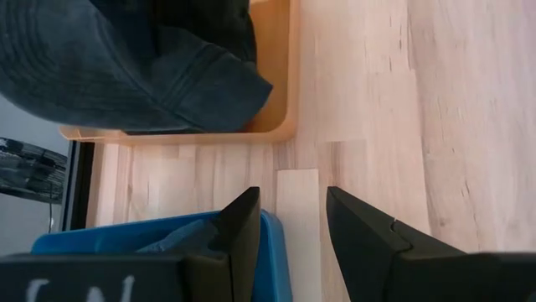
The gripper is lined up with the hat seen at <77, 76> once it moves 0.132 meters left and 0.043 meters up.
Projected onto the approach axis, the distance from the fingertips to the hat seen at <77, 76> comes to 0.079 meters.
